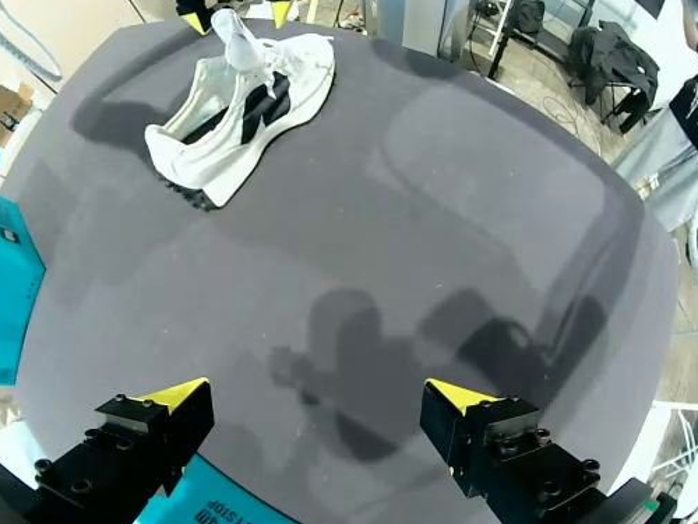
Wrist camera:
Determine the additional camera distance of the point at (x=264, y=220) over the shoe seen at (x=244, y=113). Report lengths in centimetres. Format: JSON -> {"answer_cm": 4.8}
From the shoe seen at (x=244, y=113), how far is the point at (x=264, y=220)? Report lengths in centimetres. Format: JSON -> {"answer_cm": 12.0}
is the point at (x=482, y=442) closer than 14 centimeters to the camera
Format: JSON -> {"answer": true}
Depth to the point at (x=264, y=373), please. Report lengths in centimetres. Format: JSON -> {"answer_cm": 27.5}
